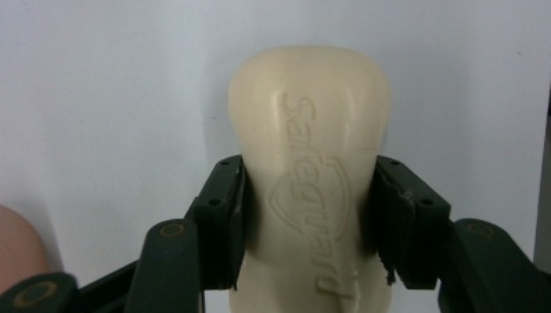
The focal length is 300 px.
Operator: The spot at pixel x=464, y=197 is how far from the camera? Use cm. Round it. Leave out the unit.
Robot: 13
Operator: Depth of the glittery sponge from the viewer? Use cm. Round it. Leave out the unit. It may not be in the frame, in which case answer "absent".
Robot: absent
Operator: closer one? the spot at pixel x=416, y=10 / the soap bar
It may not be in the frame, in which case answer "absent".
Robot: soap bar
